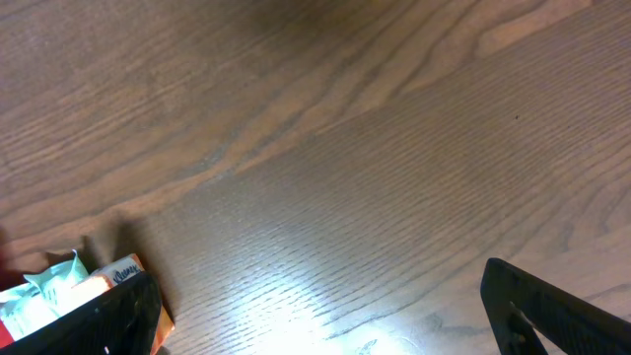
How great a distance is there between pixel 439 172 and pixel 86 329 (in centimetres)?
25.3

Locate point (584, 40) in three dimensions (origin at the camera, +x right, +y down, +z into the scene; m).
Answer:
(0.221, -0.110, 0.258)

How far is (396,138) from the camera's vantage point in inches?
10.38

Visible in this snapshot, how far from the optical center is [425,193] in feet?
0.875

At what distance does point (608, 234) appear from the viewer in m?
0.268

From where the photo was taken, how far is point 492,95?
0.261m

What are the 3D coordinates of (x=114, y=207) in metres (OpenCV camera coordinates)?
(-0.167, 0.027, 0.269)

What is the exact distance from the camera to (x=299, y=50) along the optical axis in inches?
10.20

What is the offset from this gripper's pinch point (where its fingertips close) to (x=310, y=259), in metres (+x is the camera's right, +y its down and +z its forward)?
(-0.002, 0.036, 0.176)

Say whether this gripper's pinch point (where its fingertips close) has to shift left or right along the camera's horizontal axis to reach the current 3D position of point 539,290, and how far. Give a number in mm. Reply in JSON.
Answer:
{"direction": "right", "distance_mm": 52}

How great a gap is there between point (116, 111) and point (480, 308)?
349mm

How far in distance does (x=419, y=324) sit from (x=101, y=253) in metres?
0.280

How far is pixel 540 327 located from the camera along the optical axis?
0.232 feet

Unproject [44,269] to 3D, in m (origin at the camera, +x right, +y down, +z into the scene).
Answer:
(-0.230, 0.080, 0.272)

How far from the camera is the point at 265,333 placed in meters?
0.276

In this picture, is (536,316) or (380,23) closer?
(536,316)

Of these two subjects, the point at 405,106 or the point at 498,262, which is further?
the point at 405,106

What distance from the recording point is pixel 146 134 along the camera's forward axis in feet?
0.867

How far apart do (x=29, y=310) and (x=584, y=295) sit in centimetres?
45.6

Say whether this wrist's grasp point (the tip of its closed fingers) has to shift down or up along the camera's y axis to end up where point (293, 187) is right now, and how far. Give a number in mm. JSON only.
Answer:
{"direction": "up", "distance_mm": 25}

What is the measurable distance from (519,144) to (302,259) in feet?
0.672

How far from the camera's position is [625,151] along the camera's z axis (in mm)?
264

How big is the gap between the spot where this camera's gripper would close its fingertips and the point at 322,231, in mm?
175

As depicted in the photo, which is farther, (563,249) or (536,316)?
(563,249)

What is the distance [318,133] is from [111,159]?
0.174 meters
